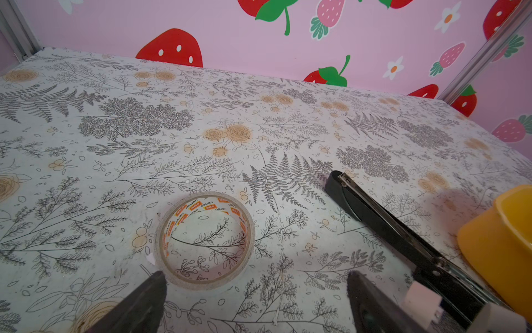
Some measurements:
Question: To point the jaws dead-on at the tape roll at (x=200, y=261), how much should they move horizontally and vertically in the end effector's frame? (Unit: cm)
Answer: Left by 5.5 cm / down by 6.4 cm.

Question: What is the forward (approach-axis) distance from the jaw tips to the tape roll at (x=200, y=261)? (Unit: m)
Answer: About 0.066 m.

